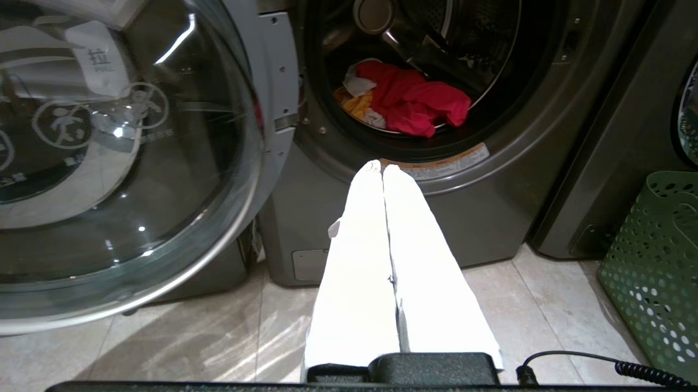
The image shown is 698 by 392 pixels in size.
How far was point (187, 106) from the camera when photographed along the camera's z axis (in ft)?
1.406

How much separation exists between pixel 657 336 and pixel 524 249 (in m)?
0.340

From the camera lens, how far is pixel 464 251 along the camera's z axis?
2.864 feet

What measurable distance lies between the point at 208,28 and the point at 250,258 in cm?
60.5

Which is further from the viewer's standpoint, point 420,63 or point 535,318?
point 420,63

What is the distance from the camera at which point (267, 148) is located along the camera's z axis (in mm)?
511

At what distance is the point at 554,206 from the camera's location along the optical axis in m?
0.867

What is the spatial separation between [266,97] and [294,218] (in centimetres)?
30.4

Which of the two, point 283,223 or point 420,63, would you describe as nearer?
point 283,223

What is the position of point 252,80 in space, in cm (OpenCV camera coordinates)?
(-11.6, -14.8, 43.8)

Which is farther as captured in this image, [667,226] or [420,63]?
[420,63]

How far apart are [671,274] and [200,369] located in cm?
94.0

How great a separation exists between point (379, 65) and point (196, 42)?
524 millimetres

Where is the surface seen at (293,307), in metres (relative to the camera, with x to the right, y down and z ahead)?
(-0.124, 0.252, 0.833)

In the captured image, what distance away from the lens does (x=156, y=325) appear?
794mm

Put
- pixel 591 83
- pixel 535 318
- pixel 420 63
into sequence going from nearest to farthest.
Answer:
1. pixel 591 83
2. pixel 535 318
3. pixel 420 63

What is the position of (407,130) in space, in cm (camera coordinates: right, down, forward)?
(12.7, -14.6, 74.7)

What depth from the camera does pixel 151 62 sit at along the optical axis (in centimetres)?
38.6

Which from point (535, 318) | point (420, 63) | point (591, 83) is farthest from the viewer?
point (420, 63)

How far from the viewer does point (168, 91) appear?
41.0cm

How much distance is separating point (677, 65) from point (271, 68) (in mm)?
686

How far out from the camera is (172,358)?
74.2 cm

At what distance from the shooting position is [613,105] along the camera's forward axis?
2.232ft
